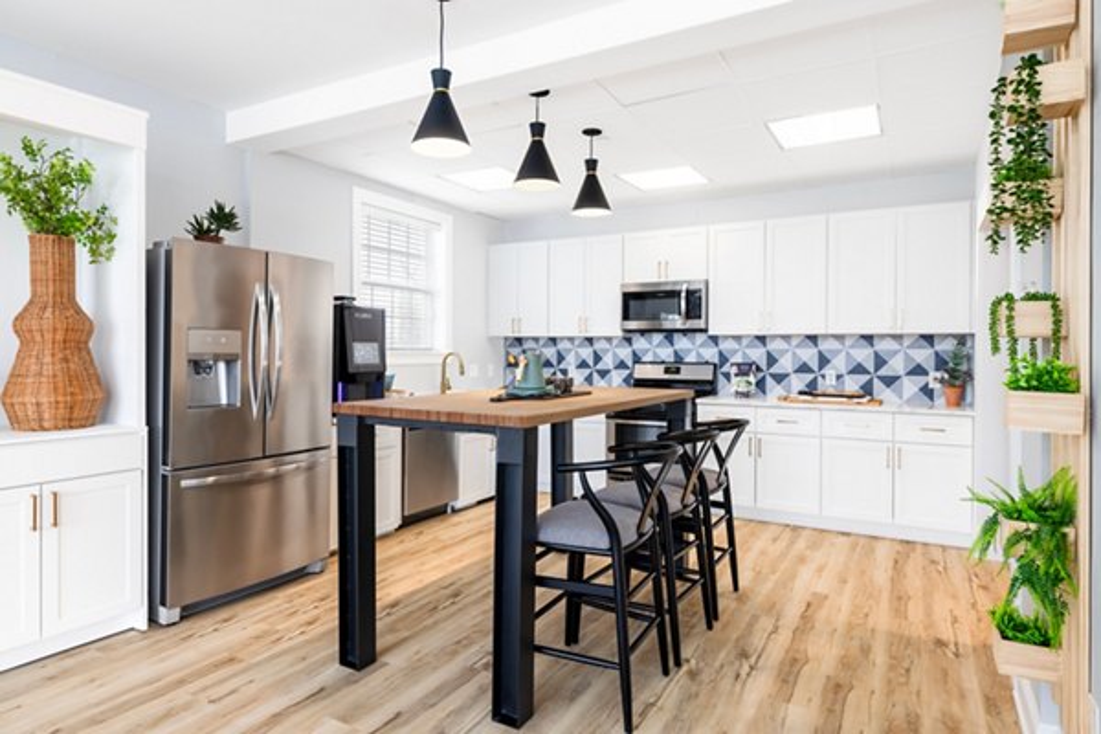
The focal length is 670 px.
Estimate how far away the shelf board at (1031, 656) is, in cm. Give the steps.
Opposite edges: (992, 650), (1061, 672)
True size: about 17.5 cm
Size in pixels = sqrt((1061 - 992)^2 + (672 - 650)^2) = 72 px
Distance from the camera = focal length * true size / size in pixels = 670 * 17.5 / 72 = 162.8 cm
